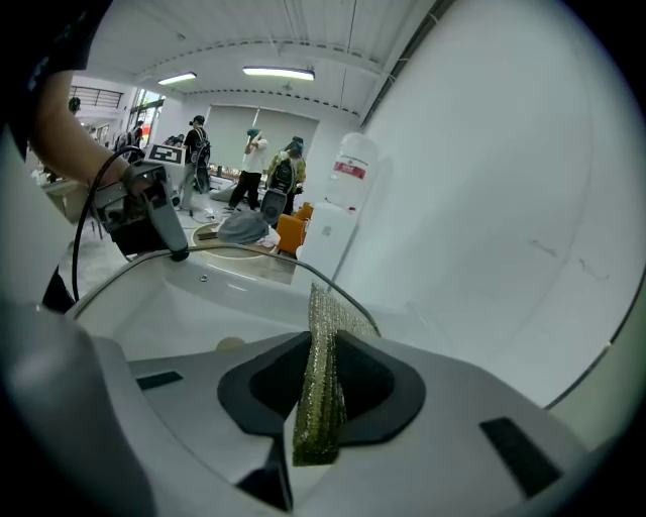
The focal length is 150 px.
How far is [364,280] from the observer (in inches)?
24.77

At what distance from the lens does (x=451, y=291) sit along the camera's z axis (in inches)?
8.88

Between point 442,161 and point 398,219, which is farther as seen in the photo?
point 398,219

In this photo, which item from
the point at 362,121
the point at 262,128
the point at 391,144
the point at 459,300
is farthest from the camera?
the point at 262,128

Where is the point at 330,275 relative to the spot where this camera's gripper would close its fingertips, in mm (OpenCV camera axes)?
(45, 79, 1017)

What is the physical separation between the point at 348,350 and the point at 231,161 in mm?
5162

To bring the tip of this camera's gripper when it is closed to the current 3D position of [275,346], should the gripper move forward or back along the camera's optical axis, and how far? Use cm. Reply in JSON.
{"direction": "back", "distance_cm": 3.1}

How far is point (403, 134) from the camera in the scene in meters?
0.652

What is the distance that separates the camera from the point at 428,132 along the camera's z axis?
1.344 feet

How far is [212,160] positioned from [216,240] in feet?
15.031

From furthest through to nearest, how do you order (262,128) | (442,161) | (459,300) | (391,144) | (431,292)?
(262,128) > (391,144) > (442,161) > (431,292) > (459,300)

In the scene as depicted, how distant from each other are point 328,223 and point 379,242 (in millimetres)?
423

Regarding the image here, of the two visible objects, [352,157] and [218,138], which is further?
[218,138]

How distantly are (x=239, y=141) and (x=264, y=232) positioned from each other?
4156 mm

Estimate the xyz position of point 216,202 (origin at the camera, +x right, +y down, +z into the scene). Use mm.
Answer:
(-2431, -1229, 2864)

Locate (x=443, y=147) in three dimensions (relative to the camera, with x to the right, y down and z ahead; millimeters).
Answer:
(349, -324, 323)

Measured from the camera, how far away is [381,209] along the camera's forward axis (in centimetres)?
70.4

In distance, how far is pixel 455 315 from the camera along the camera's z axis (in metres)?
0.200

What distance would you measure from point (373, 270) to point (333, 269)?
541 mm

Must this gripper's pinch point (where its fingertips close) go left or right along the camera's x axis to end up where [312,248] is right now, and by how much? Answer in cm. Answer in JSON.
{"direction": "left", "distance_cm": 8.2}

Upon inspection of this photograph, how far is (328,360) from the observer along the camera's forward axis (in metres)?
0.096

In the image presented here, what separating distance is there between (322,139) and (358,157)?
3299 millimetres

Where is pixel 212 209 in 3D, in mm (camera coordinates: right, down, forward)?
(-2198, -933, 2492)

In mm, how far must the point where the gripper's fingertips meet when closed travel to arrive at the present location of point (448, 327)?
248

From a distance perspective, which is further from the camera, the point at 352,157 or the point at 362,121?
the point at 362,121

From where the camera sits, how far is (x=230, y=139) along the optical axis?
3.206 m

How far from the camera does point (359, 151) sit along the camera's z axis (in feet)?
2.655
